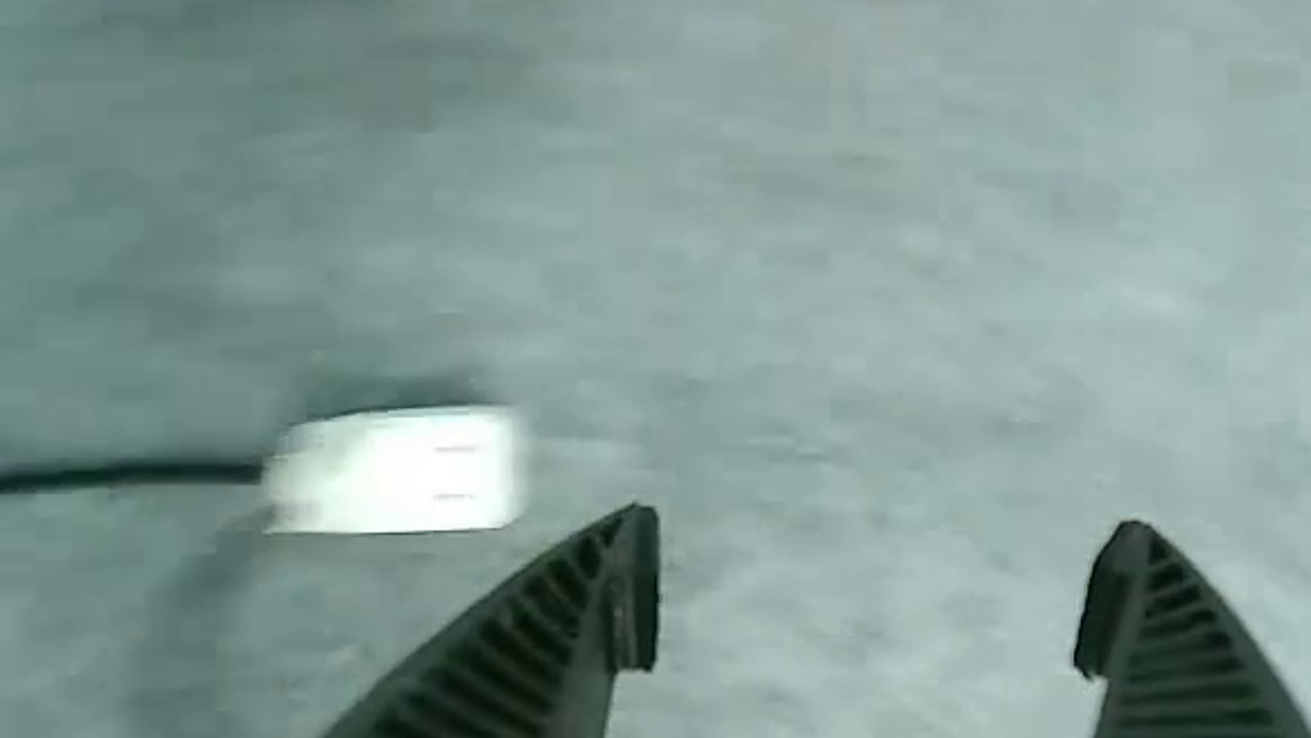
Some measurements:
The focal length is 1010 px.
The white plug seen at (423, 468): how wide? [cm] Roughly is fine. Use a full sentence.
The white plug seen at (423, 468) is approximately 3 centimeters in width.

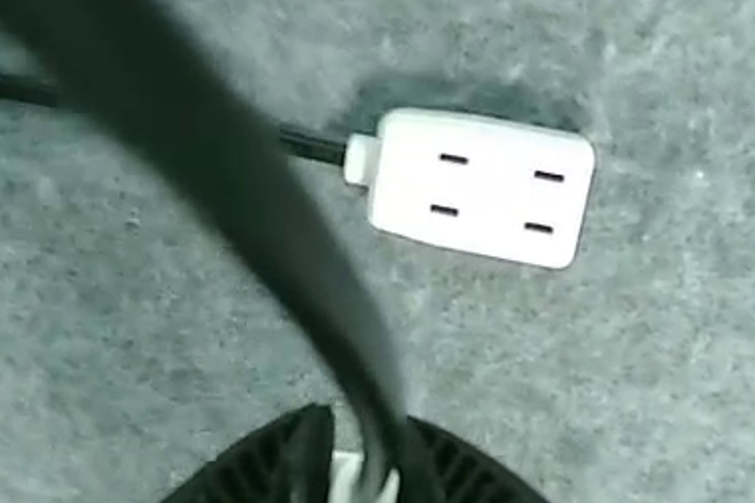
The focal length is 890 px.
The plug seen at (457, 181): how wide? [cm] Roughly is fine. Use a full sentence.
The plug seen at (457, 181) is approximately 3 centimeters in width.

